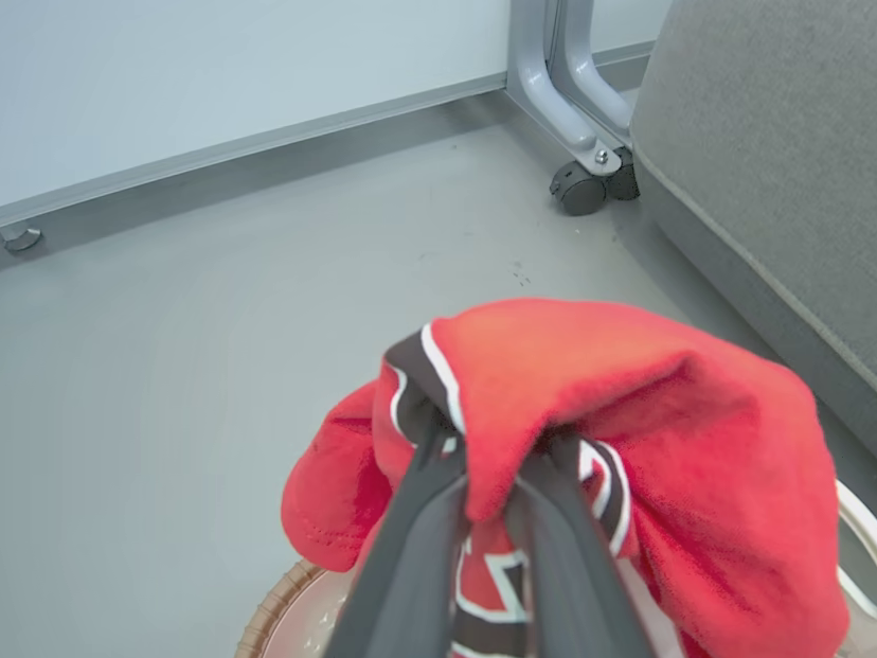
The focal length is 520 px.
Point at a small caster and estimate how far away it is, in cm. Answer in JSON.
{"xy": [579, 189], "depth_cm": 58.1}
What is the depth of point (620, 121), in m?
0.608
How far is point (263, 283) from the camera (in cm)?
53.8
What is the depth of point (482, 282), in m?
0.547
